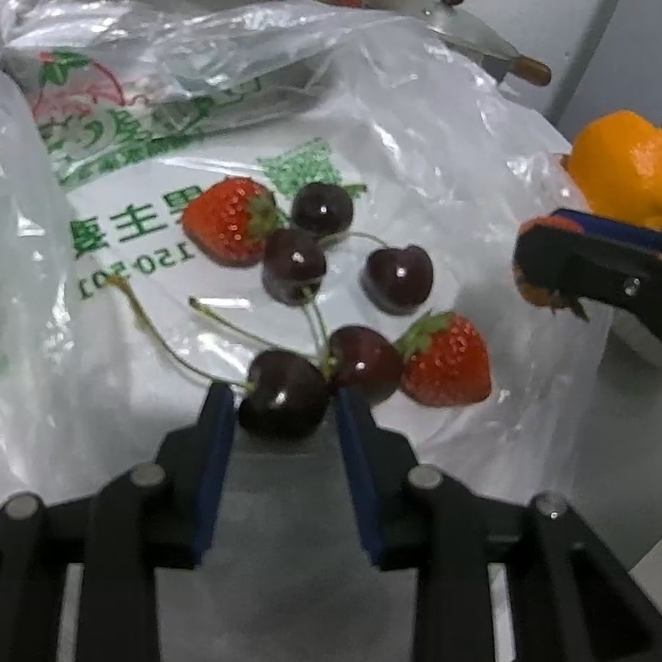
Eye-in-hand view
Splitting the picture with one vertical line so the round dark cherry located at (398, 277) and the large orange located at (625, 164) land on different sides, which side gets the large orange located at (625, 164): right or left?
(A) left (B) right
B
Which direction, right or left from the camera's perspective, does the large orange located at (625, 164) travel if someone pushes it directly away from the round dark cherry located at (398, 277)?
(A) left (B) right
B
